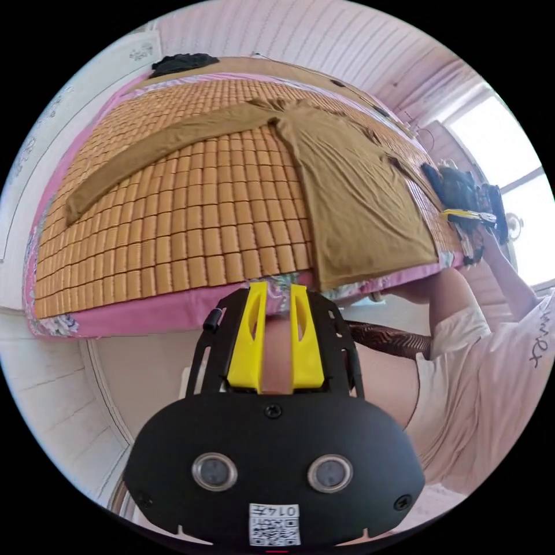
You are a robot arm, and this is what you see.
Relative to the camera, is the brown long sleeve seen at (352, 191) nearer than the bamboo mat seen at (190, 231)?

Nope

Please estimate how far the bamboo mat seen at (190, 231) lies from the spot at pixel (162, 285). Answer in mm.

About 83 mm

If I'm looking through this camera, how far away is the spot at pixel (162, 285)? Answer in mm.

About 184 mm

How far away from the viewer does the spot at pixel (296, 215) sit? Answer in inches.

About 9.6 in

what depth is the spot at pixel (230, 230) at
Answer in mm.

About 215 mm

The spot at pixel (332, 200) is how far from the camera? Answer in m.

About 0.270 m

